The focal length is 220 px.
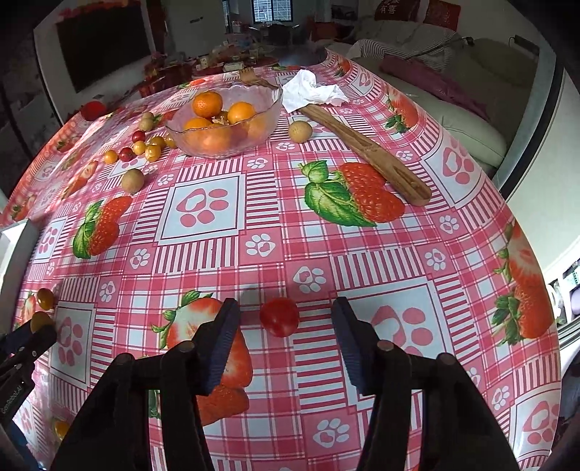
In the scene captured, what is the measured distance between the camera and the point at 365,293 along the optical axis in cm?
13.0

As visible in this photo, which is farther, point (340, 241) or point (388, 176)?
point (388, 176)

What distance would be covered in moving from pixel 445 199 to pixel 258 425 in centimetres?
22.3

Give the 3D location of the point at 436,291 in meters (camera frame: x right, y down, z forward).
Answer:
(0.105, 0.030, 0.125)

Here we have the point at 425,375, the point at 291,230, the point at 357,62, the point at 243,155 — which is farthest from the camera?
the point at 357,62

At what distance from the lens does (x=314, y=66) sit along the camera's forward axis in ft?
1.411

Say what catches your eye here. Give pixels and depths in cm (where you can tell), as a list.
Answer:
- glass bowl [261,120]
- red cherry tomato [279,316]: 10.8 cm
- wooden fork [366,149]: 19.7 cm
- crumpled white tissue [308,91]: 24.8 cm

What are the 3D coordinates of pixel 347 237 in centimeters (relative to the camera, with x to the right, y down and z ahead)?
(4.5, -0.7, 15.2)

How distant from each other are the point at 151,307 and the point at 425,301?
0.183 m

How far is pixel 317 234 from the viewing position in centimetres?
15.4

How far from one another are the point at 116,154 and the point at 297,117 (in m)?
0.267

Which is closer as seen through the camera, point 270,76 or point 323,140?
point 323,140

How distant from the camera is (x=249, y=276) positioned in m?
0.138

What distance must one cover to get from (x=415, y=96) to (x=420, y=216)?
674 mm

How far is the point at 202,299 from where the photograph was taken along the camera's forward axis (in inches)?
5.14

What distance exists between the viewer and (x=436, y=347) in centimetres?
10.5

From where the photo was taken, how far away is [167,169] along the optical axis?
21.0cm

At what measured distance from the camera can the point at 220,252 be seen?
0.488 feet
